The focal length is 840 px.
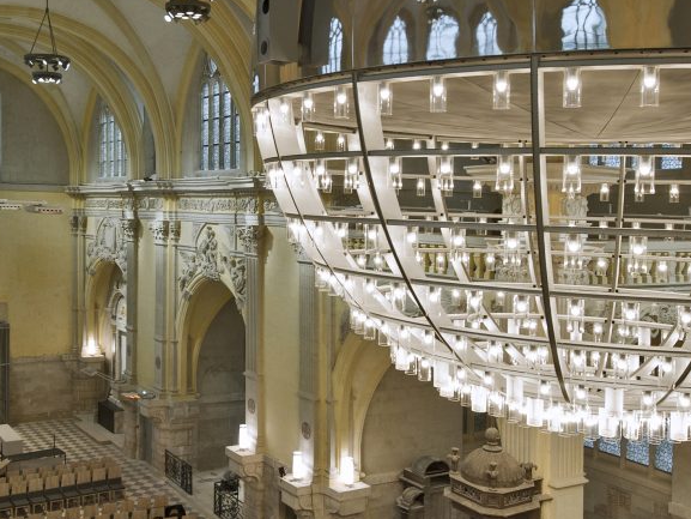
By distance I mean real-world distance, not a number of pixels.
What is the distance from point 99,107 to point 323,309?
13.7m

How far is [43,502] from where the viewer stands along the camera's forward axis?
16.4 m

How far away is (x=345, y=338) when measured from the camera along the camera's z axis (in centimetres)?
1395

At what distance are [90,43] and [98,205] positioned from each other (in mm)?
6040

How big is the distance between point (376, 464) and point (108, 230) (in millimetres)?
12157

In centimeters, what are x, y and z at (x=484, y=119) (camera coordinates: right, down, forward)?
(33, -34, 202)

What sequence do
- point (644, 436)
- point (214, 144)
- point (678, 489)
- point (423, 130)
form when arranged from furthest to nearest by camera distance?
1. point (214, 144)
2. point (678, 489)
3. point (644, 436)
4. point (423, 130)

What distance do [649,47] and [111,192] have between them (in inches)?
906

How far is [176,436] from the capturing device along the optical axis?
19.7 metres

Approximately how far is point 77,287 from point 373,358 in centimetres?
1439

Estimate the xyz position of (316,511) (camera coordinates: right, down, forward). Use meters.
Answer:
(-0.50, 4.30, 14.34)

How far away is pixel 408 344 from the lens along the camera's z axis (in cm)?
240

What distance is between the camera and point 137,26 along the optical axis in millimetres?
18221

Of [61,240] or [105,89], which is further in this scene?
[61,240]

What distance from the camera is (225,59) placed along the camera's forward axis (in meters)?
15.5

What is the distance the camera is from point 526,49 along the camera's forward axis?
1098 mm

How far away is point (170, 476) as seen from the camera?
64.3ft

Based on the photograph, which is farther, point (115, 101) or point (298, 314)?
point (115, 101)

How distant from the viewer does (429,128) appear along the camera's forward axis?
86.8 inches

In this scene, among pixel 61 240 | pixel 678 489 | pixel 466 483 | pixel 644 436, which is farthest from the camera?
pixel 61 240

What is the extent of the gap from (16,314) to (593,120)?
2549 cm

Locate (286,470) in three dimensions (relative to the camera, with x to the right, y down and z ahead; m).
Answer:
(-1.07, 3.83, 15.20)

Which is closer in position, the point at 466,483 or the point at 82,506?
the point at 466,483
